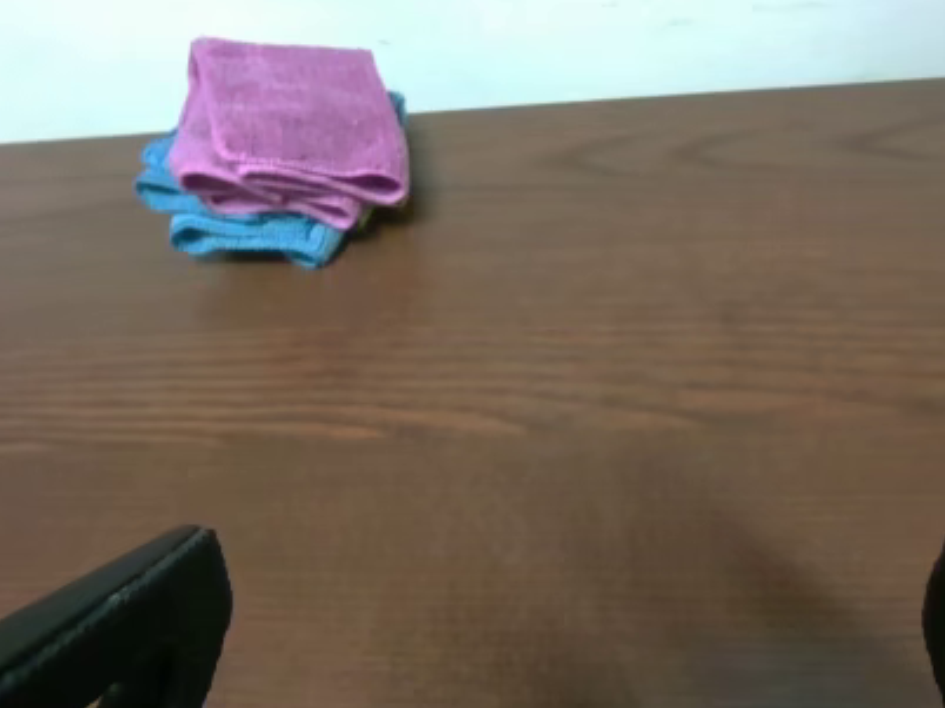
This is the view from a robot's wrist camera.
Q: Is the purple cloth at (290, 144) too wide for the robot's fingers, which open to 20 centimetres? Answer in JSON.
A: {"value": false}
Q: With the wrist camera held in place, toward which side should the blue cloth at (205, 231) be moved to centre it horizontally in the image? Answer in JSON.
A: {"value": "right"}
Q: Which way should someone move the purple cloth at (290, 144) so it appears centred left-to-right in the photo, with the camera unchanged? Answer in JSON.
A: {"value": "right"}
